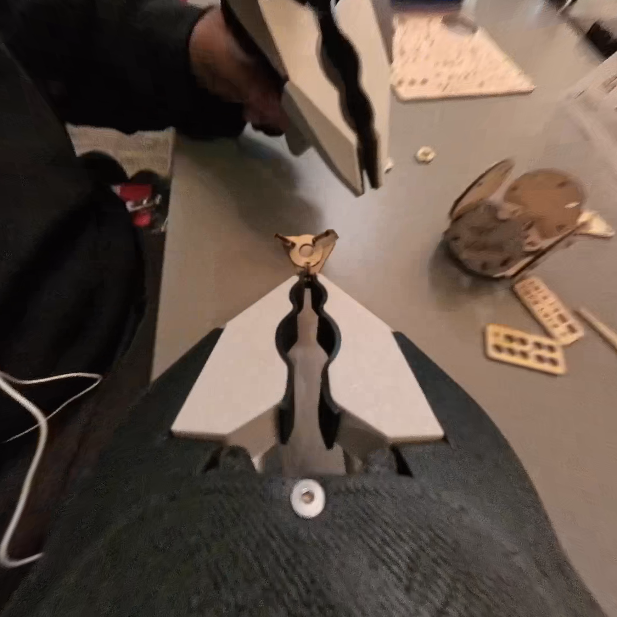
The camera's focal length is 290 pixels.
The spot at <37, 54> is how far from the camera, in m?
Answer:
0.223m.
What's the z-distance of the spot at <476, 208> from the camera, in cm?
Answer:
18.7cm.
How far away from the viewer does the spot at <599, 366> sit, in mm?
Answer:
204mm.
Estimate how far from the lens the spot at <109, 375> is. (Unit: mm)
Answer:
240mm.
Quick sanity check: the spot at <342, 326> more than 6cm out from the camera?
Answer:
Yes.
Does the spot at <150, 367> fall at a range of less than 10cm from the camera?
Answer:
No.
